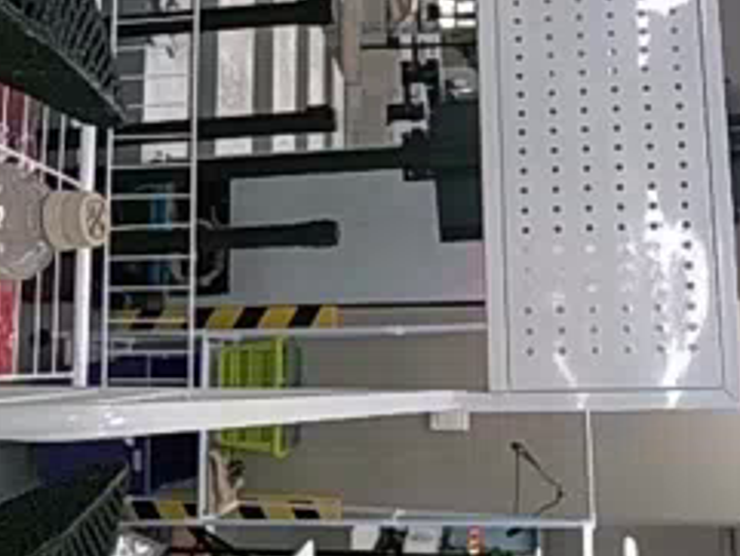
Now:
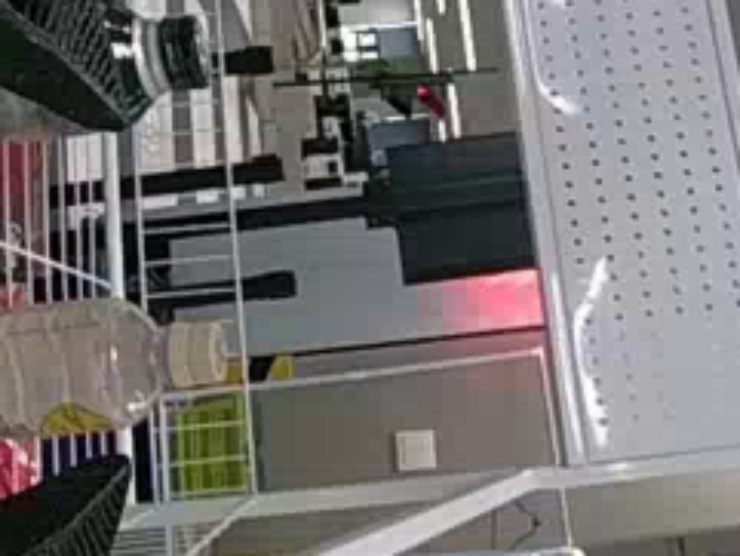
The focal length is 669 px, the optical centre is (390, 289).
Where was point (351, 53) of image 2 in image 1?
[448, 20]
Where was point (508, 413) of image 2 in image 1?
hidden
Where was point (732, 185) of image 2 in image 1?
[695, 127]
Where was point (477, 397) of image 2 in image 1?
hidden
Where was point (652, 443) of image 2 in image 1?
[577, 377]
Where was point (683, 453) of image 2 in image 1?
[608, 390]
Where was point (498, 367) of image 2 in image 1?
hidden
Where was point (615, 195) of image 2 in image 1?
[569, 126]
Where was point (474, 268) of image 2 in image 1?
hidden
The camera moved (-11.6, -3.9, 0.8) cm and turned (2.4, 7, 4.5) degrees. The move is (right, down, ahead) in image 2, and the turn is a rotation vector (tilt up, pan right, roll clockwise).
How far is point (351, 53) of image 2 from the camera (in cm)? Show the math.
Same point in image 1: (448, 20)
Lens distortion: small
With the camera's turn undone = (448, 20) rotated by (-2.4, -7, -4.5) degrees = (346, 52)
Shift in x = 346 - 351 = -5 px, too small to triangulate
Estimated depth ~ 882.2 cm
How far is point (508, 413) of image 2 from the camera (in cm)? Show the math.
Same point in image 1: hidden, so can't triangulate
Estimated depth ~ 213.4 cm
